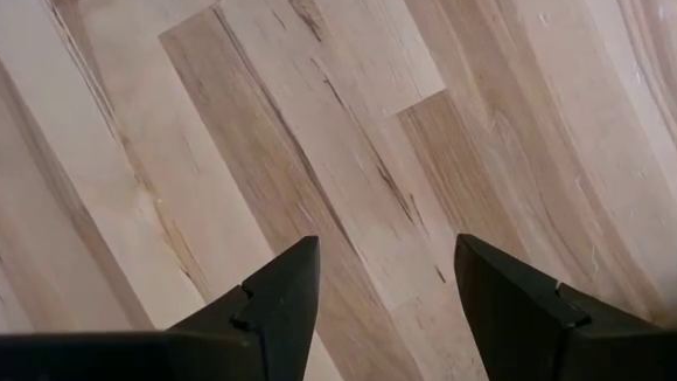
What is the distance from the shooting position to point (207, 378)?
4.2cm

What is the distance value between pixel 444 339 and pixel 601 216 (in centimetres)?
11.6

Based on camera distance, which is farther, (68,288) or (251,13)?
(68,288)

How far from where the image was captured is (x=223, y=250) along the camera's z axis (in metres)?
0.231

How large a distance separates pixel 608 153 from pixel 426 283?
5.00 inches

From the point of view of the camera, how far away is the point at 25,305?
244 mm

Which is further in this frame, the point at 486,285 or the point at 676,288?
the point at 676,288

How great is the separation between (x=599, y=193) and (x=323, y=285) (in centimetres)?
16.8

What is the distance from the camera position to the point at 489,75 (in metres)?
0.207

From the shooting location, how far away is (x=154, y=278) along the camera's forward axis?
0.236 meters

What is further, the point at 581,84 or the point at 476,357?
the point at 476,357

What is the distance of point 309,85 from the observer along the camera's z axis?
216 mm

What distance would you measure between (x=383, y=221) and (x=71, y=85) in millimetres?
199

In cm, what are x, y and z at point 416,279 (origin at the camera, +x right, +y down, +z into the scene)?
(4.6, 5.3, 22.3)

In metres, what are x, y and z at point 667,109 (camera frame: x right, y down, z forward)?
(0.184, -0.045, 0.201)

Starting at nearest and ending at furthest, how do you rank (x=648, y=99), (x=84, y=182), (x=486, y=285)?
(x=486, y=285) < (x=648, y=99) < (x=84, y=182)

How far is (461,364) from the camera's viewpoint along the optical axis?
22.6 centimetres

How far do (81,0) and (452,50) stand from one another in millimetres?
213

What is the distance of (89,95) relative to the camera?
22.6 cm

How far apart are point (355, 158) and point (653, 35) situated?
6.97 inches

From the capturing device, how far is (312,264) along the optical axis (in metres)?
0.091

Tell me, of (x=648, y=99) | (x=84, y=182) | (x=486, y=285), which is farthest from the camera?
(x=84, y=182)

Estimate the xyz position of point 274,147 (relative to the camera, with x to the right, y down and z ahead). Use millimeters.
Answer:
(-36, -25, 222)
